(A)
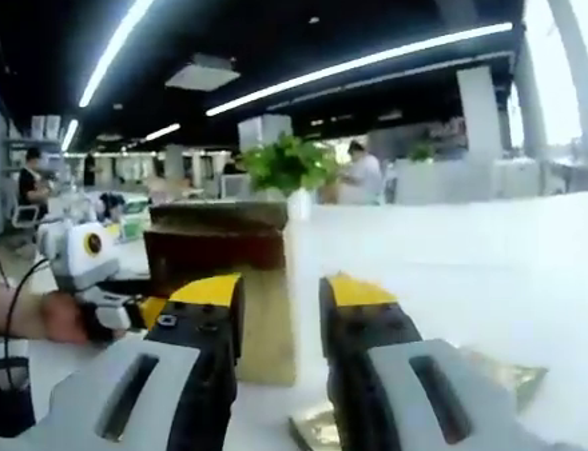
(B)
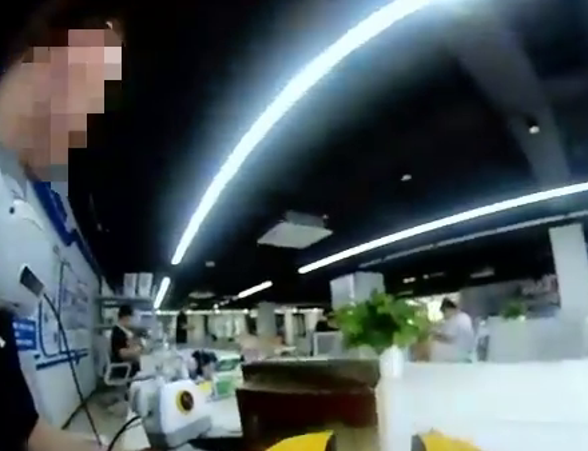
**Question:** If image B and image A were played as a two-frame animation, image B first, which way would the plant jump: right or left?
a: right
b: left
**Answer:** b

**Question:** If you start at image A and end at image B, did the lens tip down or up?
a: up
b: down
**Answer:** a

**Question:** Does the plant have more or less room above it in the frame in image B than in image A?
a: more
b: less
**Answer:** a

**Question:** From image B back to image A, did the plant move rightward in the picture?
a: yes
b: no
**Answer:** b

